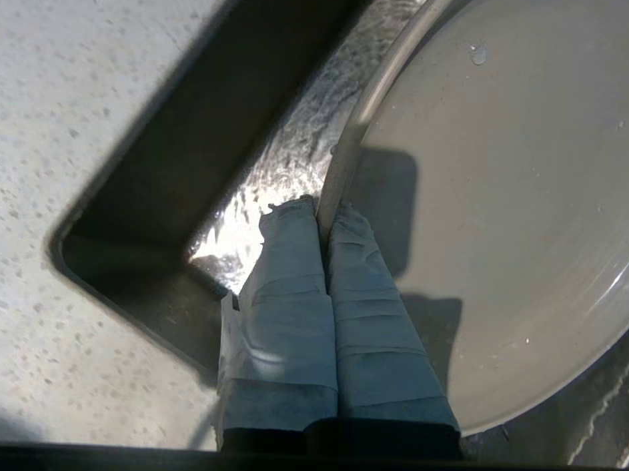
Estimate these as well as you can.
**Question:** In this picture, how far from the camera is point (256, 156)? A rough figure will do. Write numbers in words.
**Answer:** forty-three centimetres

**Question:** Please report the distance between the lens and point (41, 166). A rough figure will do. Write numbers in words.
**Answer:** twenty centimetres

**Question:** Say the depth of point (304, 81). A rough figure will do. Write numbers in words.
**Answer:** forty-four centimetres

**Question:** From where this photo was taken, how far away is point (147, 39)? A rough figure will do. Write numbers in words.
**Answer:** twenty-one centimetres

